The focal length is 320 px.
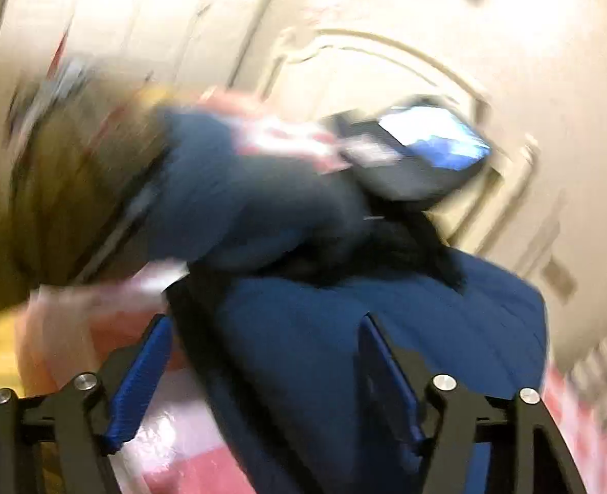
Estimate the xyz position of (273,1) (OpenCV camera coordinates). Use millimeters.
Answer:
(-143, -1598, 1600)

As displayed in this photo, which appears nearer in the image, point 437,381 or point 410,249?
point 437,381

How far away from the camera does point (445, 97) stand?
1060 millimetres

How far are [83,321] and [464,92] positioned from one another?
4.283 ft

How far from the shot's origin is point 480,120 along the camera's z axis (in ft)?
3.370

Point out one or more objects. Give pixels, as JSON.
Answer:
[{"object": "navy garment", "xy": [315, 326]}]

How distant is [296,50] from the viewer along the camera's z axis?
4.937 ft

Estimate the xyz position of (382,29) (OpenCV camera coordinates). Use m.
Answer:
(0.409, -1.016, 1.211)

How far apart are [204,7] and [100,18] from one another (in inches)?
25.19

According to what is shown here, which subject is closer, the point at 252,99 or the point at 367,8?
the point at 367,8

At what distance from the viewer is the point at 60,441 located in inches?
1.76

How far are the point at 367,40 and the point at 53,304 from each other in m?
1.515

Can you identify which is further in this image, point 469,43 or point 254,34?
point 254,34

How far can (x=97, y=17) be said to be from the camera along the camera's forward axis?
1095mm

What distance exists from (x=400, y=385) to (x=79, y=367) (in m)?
0.180

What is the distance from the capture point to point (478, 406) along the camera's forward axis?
0.225ft

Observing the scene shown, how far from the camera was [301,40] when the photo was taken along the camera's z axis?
1520mm

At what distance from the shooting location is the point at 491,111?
3.240 ft
